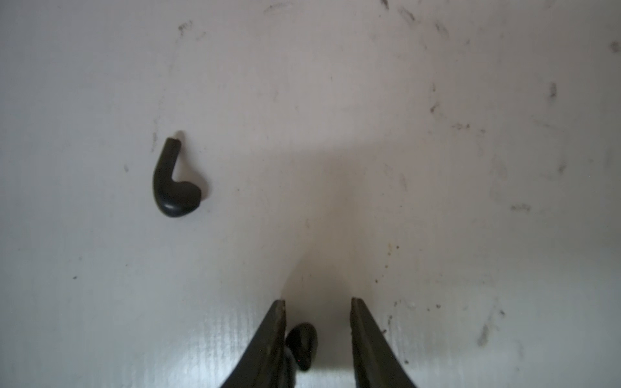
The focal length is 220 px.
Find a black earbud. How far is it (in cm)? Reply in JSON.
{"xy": [302, 343], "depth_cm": 9.4}
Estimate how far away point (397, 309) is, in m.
0.100
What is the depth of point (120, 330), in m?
0.095
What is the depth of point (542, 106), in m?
0.105
